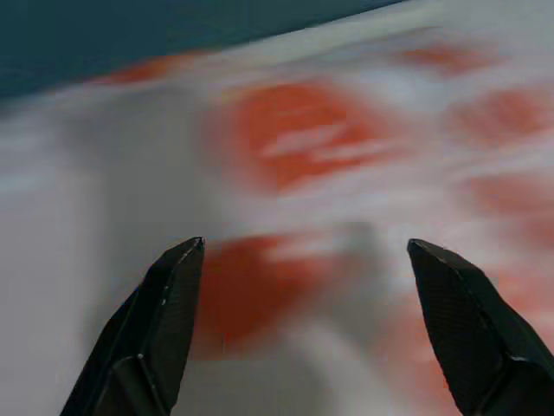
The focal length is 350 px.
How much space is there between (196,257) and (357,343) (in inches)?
2.37

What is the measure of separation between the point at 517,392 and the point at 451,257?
34 millimetres

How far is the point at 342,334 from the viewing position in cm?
11.7

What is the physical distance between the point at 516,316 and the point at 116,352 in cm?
8.0

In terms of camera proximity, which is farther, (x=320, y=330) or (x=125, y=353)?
(x=320, y=330)

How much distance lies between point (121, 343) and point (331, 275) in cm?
7.7

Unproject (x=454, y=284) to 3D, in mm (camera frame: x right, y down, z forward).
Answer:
(42, 20, 83)

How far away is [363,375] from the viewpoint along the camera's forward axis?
0.362 ft

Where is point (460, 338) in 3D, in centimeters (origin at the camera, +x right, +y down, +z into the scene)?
(4.2, 3.1, 8.0)

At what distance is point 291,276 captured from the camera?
12.6cm

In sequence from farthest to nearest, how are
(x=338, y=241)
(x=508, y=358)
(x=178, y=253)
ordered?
1. (x=338, y=241)
2. (x=178, y=253)
3. (x=508, y=358)

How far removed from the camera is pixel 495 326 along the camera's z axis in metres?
0.070

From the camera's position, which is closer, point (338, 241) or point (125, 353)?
point (125, 353)

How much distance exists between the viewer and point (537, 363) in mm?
64

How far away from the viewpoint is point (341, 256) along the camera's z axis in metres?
0.130

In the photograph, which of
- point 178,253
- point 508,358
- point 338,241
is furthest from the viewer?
point 338,241

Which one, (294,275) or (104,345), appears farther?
(294,275)

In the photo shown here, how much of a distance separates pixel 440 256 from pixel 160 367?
0.074 m

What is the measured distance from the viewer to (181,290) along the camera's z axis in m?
0.086

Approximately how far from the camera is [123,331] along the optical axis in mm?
69

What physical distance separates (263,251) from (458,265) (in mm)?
66

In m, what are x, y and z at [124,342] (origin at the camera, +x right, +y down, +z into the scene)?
(-0.029, 0.027, 0.067)

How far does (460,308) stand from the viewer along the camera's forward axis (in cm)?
8.0
